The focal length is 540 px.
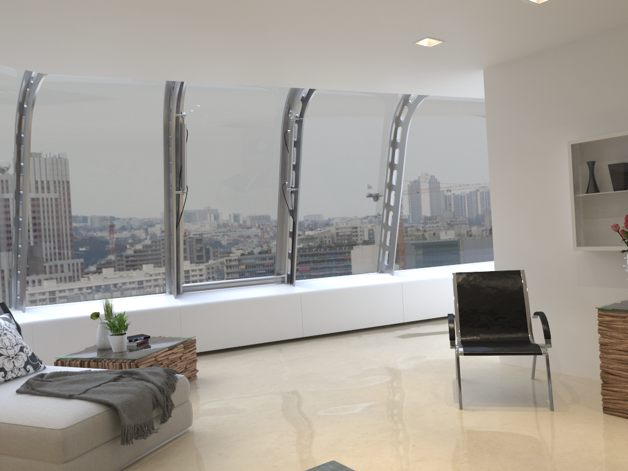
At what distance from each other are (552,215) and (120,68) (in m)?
4.00

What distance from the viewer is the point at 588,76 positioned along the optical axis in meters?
4.56

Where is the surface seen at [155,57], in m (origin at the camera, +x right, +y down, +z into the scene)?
(-1.29, -1.45, 4.43)

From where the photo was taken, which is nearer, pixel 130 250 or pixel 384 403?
pixel 384 403

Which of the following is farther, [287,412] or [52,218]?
[52,218]

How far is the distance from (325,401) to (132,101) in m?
3.84

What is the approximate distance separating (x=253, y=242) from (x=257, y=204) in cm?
51

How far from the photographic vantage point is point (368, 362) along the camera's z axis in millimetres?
5721

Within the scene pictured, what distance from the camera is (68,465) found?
2.98 m

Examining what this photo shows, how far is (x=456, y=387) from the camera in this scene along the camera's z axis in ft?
15.3

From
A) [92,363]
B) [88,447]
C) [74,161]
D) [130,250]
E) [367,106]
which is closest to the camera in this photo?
[88,447]

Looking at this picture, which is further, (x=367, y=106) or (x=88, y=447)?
(x=367, y=106)

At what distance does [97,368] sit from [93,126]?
2.72m

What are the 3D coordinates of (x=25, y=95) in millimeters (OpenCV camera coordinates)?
(-2923, -1413, 5509)

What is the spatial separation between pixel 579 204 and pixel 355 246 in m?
3.68

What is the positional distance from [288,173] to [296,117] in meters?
0.70

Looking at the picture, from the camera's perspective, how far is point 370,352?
6167 millimetres

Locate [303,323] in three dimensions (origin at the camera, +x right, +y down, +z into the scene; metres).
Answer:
(-0.13, 1.13, 7.01)

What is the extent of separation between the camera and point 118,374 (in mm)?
3789

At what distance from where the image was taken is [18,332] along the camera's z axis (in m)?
4.38

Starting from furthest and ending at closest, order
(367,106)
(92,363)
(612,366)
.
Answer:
(367,106) > (92,363) > (612,366)

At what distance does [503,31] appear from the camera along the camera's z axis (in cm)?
432

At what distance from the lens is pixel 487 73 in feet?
17.5
